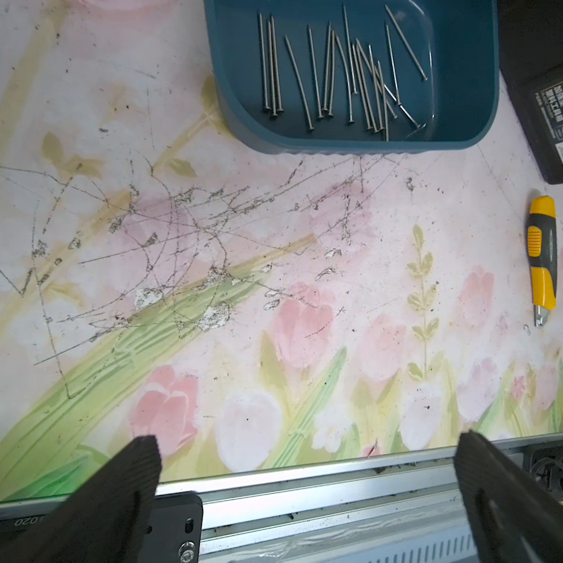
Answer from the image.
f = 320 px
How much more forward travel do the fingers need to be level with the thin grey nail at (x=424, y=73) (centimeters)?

That'd be 31.1 centimeters.

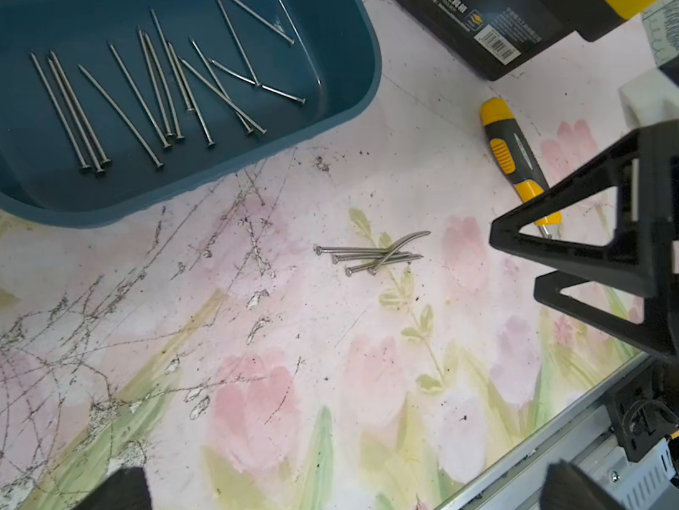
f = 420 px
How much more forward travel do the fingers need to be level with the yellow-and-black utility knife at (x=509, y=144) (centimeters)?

That'd be 34.1 centimeters.

